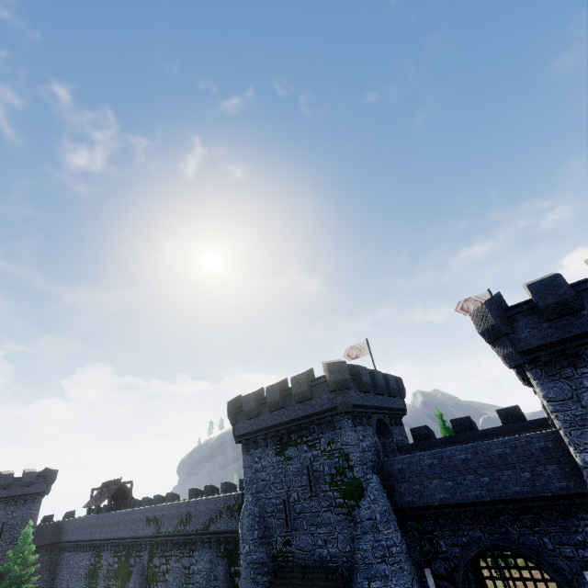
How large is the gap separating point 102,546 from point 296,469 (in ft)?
115

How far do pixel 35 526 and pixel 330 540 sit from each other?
4844cm

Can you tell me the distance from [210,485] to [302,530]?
19683mm

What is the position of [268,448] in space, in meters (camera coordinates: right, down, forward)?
(-1.85, 11.36, 21.58)

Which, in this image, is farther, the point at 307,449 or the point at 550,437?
the point at 307,449

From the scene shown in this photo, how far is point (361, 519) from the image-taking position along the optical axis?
1612cm

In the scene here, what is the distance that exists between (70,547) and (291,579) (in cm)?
4347

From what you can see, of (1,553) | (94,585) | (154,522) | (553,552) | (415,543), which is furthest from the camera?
(1,553)

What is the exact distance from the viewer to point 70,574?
39.3m

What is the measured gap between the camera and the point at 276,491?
2009 centimetres

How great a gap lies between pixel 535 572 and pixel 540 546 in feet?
103

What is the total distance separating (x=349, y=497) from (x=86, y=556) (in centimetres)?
4301

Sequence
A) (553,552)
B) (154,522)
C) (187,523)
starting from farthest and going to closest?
(154,522)
(187,523)
(553,552)

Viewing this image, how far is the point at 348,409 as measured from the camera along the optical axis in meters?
18.5

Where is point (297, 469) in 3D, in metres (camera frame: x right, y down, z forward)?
(0.21, 11.67, 19.61)

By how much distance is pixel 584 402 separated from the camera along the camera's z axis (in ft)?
40.1

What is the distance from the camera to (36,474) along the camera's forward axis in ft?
139

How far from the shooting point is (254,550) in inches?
754

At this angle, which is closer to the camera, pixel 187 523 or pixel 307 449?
pixel 307 449

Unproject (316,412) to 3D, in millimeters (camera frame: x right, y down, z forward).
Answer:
(1487, 7799, 19422)

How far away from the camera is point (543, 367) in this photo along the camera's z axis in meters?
13.4

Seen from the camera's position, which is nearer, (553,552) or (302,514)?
(553,552)

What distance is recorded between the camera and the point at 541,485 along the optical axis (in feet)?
46.6
